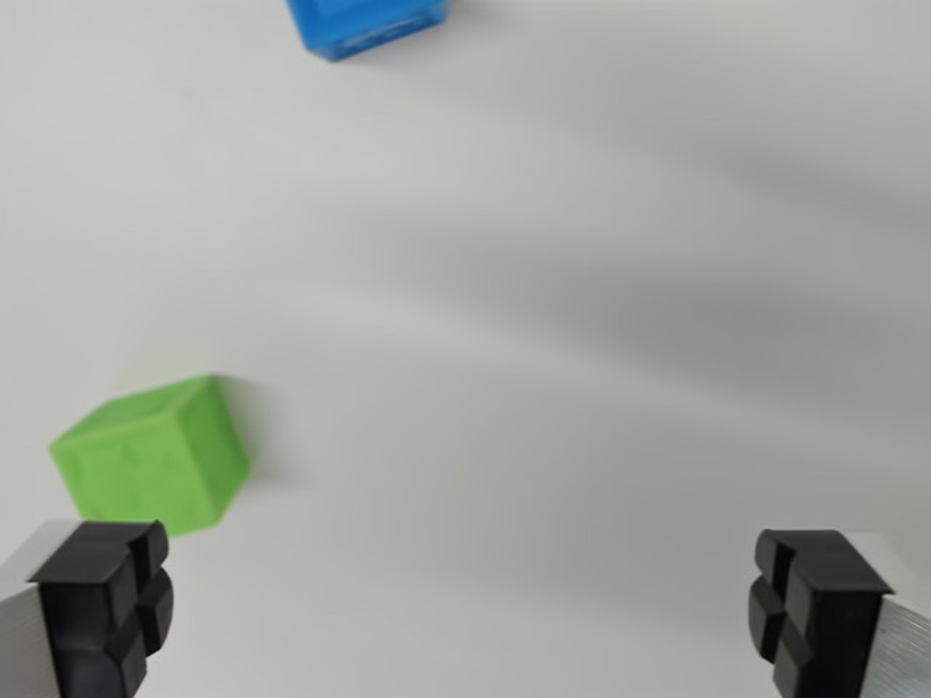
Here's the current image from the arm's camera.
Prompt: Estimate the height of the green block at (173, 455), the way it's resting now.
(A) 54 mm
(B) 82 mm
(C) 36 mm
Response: (A)

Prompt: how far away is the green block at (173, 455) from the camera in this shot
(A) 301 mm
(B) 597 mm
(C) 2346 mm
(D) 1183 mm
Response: (A)

